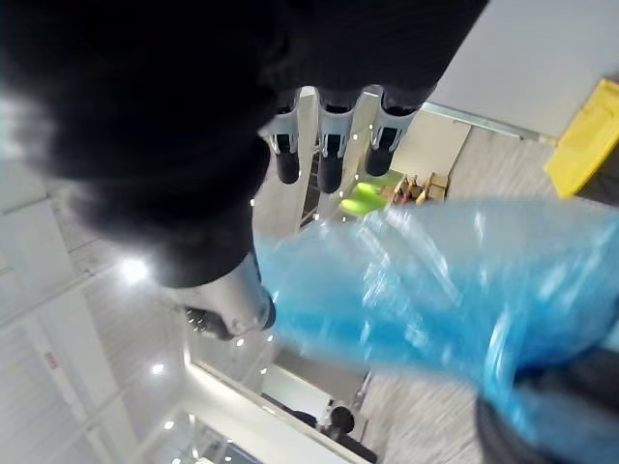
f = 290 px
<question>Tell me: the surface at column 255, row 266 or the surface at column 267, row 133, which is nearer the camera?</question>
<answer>The surface at column 255, row 266.</answer>
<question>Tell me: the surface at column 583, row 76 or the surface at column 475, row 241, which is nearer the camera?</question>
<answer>The surface at column 475, row 241.</answer>
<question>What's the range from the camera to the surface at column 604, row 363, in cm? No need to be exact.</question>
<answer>9 cm.</answer>
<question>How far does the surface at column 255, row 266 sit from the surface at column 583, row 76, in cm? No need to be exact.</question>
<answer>154 cm.</answer>
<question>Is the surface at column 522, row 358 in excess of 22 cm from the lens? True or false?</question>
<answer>False.</answer>
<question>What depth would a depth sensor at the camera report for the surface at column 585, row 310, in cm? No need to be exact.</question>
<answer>9 cm.</answer>
